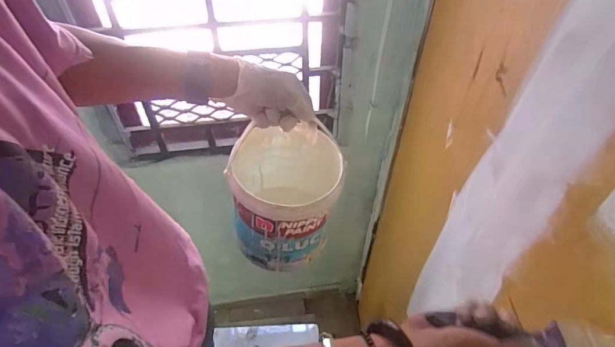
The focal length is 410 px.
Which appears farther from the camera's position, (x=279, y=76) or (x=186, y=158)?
(x=186, y=158)

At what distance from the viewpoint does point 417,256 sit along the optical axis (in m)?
1.44

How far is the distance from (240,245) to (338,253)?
97.9 centimetres

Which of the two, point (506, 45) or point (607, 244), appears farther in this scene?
point (506, 45)

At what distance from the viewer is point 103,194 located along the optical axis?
32.0 centimetres

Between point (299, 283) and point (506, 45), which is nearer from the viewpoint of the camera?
point (506, 45)

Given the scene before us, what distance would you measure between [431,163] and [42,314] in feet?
3.88

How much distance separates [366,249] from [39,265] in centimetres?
142.3

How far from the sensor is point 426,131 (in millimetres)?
1190

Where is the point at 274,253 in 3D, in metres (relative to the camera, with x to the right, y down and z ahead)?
(-0.054, 0.130, 0.668)

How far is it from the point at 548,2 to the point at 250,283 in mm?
1581

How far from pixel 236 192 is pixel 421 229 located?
0.96 metres

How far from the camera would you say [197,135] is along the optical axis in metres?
1.17

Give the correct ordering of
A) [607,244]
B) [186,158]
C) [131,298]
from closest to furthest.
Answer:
[131,298]
[607,244]
[186,158]

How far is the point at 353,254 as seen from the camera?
1.62m

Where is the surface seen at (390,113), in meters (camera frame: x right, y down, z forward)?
(0.230, -0.167, 1.144)

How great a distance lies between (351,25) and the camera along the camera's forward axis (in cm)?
95.7

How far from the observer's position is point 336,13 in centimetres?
93.3

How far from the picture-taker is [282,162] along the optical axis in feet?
2.47

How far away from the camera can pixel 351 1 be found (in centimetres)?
91.3

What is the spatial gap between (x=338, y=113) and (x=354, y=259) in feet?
2.33

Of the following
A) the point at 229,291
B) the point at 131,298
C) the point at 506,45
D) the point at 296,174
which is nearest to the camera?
the point at 131,298

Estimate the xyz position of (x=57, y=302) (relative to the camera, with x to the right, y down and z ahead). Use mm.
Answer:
(-130, 67, 214)
